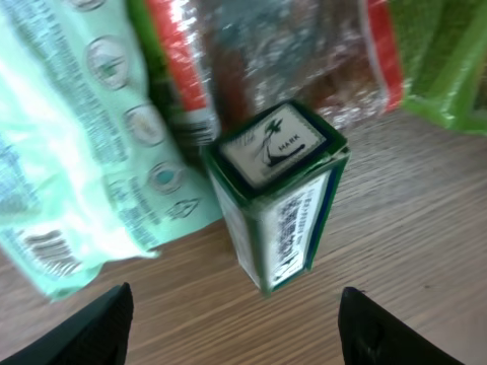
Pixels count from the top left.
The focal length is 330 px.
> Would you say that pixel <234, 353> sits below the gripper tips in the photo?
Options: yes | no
yes
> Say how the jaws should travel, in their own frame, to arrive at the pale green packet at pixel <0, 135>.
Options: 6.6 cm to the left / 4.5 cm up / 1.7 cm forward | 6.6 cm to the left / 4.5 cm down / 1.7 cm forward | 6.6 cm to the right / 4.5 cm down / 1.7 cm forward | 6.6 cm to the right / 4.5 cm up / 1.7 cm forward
6.6 cm to the left / 4.5 cm up / 1.7 cm forward
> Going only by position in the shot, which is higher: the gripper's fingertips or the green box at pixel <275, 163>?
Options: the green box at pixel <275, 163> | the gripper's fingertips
the green box at pixel <275, 163>
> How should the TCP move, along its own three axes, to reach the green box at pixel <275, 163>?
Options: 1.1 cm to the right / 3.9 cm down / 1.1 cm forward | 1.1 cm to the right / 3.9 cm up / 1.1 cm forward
1.1 cm to the right / 3.9 cm up / 1.1 cm forward
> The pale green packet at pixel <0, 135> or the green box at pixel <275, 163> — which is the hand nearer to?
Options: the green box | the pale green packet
the green box
